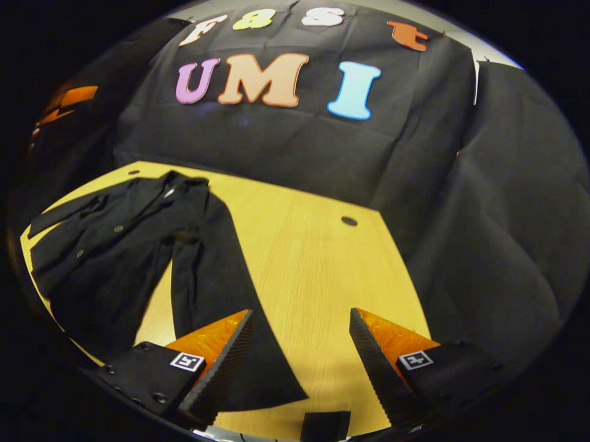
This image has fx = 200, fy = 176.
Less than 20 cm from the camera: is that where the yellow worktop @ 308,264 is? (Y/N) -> N
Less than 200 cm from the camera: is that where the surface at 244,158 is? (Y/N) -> Y
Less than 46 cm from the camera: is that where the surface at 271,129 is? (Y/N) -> N
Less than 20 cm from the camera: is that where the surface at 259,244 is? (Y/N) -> N
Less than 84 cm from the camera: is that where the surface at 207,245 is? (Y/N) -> Y
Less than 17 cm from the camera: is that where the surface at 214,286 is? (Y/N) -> N
